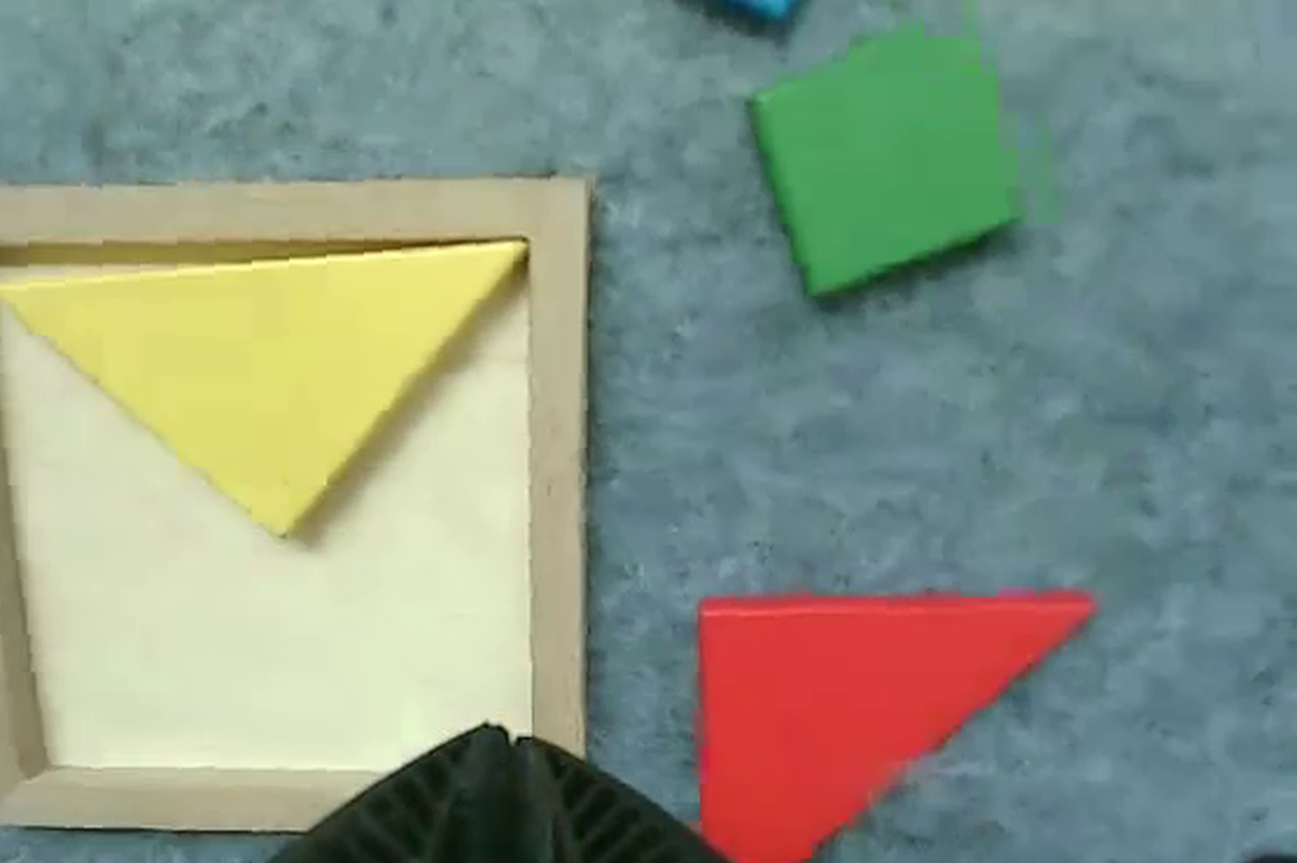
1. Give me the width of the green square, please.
3.6 centimetres
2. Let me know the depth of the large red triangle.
18.7 centimetres
